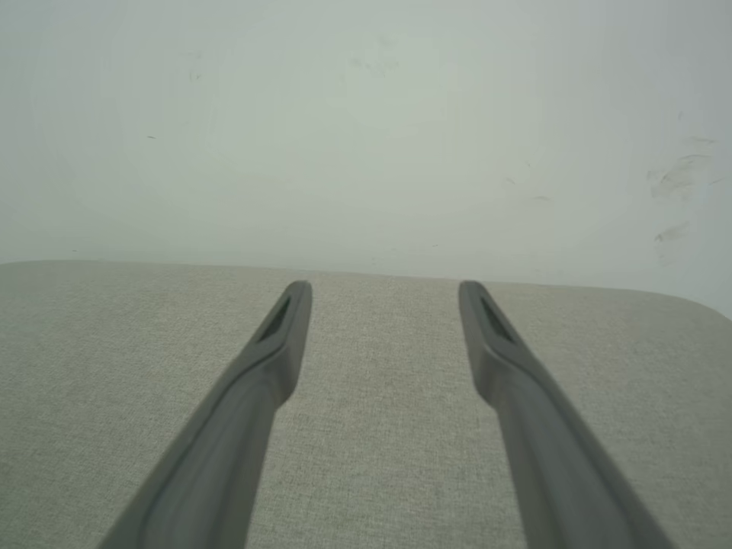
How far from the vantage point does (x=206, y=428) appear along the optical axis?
0.067 m

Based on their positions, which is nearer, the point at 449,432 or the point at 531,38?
the point at 449,432

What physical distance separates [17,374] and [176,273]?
22.2cm

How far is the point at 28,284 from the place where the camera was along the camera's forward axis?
20.46 inches

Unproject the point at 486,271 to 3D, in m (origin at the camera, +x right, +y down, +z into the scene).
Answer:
(0.213, -0.007, 0.650)

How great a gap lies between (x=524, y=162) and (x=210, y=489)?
23.58 inches

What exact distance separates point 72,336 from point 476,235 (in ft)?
1.836

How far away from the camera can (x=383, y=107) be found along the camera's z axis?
0.556m

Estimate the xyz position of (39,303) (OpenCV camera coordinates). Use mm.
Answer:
(-404, 36, 464)

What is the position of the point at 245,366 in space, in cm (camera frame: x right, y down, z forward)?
(-2.5, 1.9, 8.0)

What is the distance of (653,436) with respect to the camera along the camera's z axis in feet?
0.876

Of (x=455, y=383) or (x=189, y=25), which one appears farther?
(x=189, y=25)

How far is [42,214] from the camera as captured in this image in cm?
77.3

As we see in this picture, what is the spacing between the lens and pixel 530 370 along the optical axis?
74 mm

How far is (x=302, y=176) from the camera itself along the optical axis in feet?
2.068

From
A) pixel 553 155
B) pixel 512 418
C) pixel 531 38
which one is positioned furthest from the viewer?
pixel 553 155

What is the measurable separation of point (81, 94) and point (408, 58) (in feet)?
1.839

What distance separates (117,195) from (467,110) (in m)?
0.654

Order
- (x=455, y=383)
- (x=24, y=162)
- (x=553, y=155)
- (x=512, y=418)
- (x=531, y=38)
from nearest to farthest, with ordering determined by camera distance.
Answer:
(x=512, y=418)
(x=455, y=383)
(x=531, y=38)
(x=553, y=155)
(x=24, y=162)

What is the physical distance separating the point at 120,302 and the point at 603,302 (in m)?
0.584

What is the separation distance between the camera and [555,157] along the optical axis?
0.543 m

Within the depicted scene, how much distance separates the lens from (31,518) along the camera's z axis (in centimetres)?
23.5

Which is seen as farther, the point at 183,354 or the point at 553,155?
the point at 553,155
